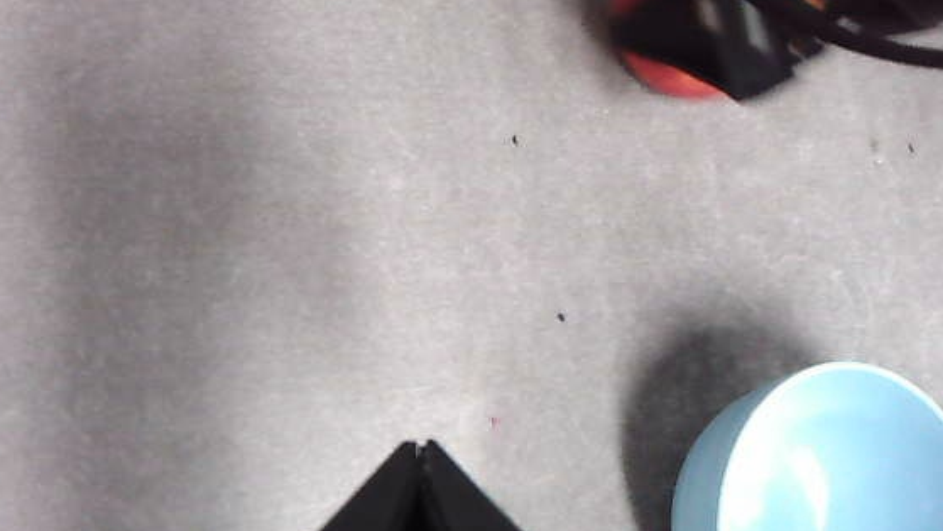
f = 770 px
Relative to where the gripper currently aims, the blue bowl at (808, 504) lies 16.1 cm right and 11.7 cm down.
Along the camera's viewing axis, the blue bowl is 32.0 cm out.
